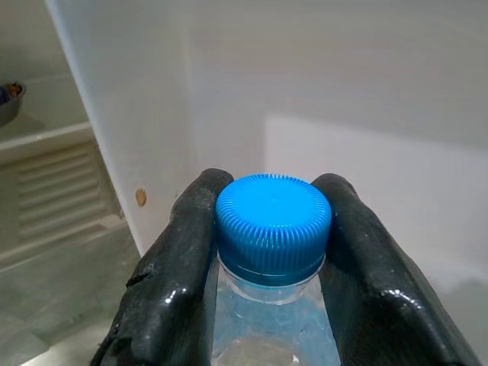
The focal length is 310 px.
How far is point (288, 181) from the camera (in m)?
0.09
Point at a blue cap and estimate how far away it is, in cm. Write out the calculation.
Pixel: (273, 217)
Edge pixels: (218, 230), (329, 230)
Size in pixels = 329 - 218 = 111 px
True size ≈ 2.6 cm
Depth = focal length × true size / size in pixels = 310 × 2.6 / 111 = 7.3 cm
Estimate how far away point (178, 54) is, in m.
0.21
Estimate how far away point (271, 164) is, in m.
0.23
